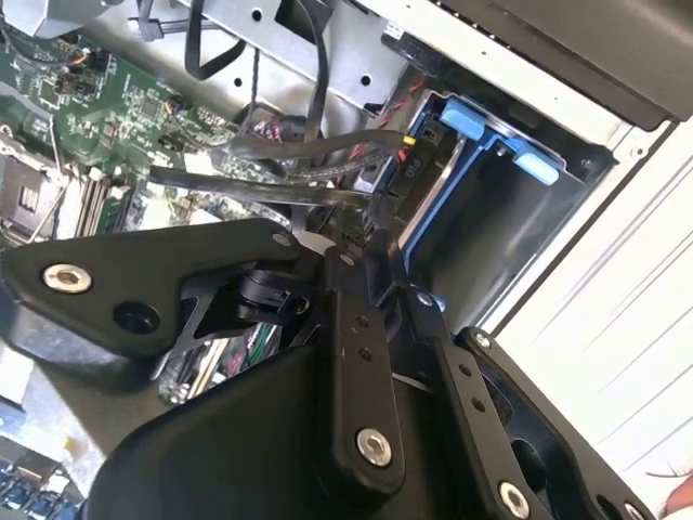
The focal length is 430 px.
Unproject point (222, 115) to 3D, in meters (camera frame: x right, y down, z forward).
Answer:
(-0.091, -0.106, 0.315)

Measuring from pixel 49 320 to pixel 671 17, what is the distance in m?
0.174

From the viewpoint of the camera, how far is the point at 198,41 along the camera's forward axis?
8.57 inches

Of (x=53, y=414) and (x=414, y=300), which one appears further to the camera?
(x=414, y=300)

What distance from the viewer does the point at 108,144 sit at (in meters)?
0.324

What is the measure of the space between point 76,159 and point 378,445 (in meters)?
0.361

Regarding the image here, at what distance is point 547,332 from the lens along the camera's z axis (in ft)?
1.170

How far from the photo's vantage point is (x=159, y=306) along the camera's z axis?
76 mm

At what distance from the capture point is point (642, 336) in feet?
1.136

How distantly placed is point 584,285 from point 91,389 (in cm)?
35.3

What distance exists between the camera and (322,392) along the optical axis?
0.075 m

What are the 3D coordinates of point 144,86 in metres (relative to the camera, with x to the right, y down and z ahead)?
(-0.144, -0.124, 0.304)

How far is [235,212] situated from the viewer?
1.087 ft

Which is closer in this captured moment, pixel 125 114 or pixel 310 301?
pixel 310 301

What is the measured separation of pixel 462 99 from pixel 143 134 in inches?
10.08

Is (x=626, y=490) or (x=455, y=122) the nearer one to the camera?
(x=626, y=490)

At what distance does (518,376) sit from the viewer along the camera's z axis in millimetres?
106
